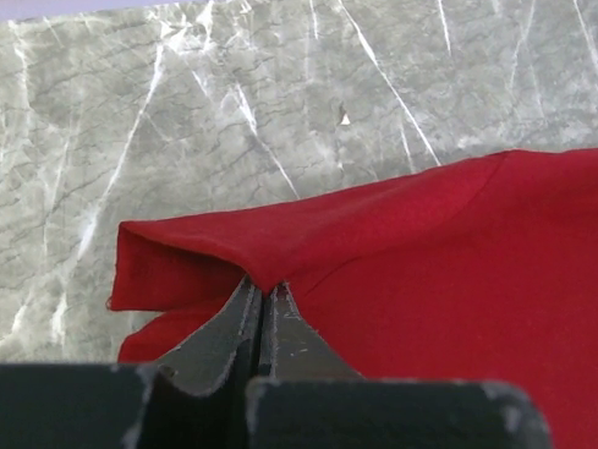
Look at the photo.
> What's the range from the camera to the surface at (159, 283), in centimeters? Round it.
21cm
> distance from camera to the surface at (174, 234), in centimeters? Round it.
20cm
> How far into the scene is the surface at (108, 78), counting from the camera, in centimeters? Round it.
25cm
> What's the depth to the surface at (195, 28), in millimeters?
272mm
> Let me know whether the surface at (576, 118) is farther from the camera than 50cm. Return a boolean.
false
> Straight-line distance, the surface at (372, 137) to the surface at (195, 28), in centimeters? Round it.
12cm
